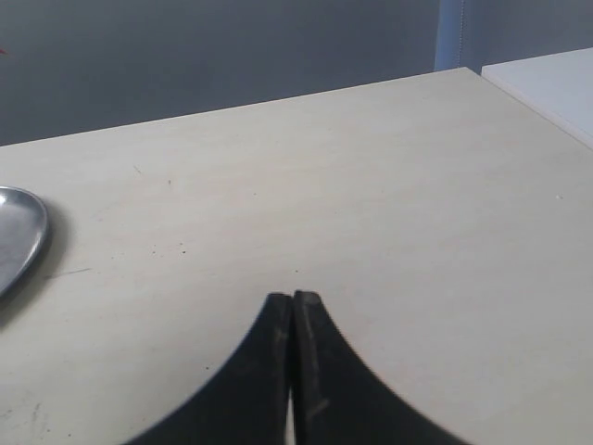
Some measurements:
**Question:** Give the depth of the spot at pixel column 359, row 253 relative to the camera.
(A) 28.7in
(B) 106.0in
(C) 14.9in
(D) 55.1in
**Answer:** (C) 14.9in

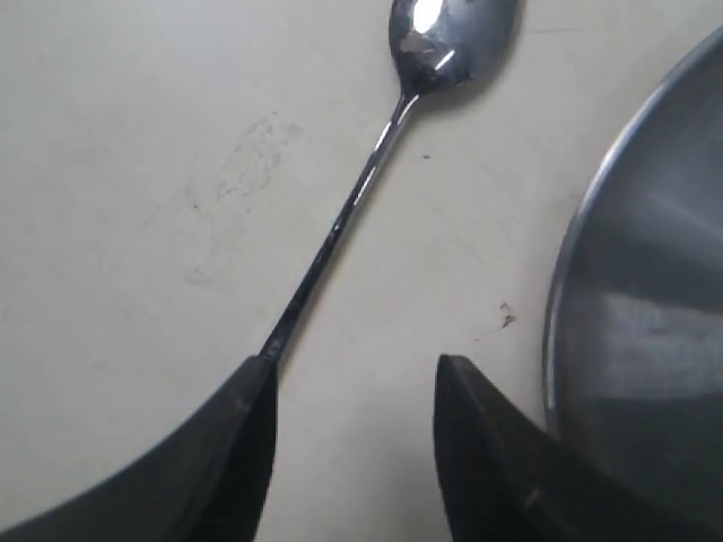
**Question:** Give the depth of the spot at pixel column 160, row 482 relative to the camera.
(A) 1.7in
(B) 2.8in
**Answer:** (B) 2.8in

